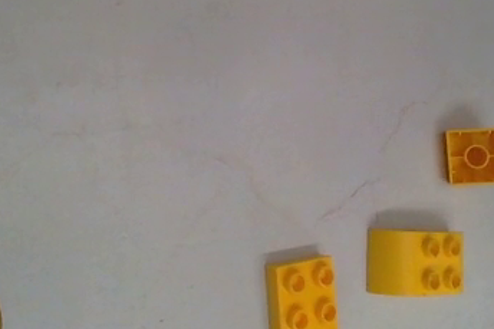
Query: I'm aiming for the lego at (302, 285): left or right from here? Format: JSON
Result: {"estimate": "right"}
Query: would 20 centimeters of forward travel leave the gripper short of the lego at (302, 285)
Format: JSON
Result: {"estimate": false}
